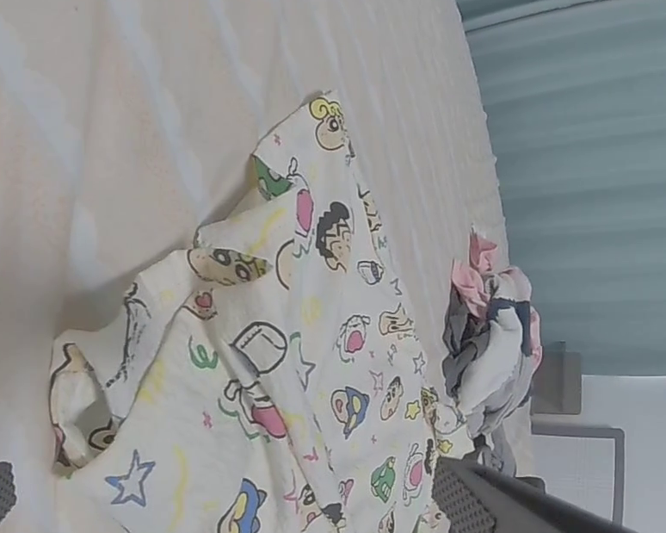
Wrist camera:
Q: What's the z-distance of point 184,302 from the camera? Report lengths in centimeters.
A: 19.8 cm
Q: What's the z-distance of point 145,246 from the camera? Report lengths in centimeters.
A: 18.7 cm
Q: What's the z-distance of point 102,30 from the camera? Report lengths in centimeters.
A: 17.0 cm
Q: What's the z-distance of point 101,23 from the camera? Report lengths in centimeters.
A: 16.9 cm
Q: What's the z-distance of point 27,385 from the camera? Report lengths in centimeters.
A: 13.0 cm
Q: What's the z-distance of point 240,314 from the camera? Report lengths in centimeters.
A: 20.0 cm
